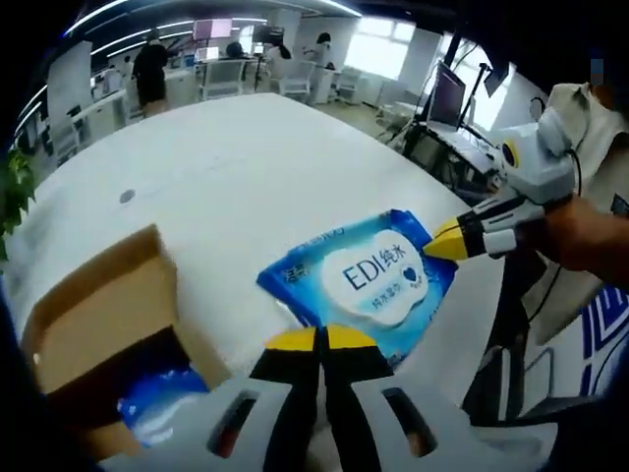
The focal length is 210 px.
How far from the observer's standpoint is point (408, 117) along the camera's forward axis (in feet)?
6.02

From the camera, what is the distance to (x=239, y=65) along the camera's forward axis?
161.2cm

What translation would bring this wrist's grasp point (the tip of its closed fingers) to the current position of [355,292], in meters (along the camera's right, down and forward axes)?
(0.024, -0.013, 0.004)

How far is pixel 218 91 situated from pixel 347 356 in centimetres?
264.5

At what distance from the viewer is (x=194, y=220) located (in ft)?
0.86

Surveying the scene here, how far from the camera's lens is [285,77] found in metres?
2.01

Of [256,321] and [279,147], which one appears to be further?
[279,147]

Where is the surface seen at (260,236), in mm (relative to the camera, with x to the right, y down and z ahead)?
(-82, 3, 271)

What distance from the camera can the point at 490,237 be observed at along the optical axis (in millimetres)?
132

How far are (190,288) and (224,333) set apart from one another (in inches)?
2.71

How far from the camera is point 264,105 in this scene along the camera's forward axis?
2.222 feet

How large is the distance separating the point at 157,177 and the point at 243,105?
51.3cm

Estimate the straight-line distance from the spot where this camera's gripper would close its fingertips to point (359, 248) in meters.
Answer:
0.06

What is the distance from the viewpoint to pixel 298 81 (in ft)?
6.94

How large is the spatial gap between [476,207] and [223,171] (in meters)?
0.40

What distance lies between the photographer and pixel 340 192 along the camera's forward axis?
373 millimetres

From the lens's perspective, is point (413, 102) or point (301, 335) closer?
point (301, 335)

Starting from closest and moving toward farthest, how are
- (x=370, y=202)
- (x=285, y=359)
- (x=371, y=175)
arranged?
(x=285, y=359), (x=370, y=202), (x=371, y=175)

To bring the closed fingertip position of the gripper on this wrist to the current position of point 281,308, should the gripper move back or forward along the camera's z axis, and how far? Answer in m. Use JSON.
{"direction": "forward", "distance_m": 0.089}

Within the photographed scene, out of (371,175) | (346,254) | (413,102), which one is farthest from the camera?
(413,102)

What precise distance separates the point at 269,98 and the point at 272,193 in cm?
71.0

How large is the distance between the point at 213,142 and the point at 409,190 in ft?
1.58

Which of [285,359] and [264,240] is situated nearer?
[285,359]

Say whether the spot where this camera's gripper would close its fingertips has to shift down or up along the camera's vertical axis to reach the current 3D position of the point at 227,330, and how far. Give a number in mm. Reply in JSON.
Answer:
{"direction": "down", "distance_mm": 50}

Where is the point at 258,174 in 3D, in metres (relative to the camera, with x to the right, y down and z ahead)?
(-0.117, -0.111, 0.362)

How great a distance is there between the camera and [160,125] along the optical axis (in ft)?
1.54

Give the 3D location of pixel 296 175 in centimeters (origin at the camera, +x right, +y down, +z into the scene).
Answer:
(-4.9, -11.1, 38.0)
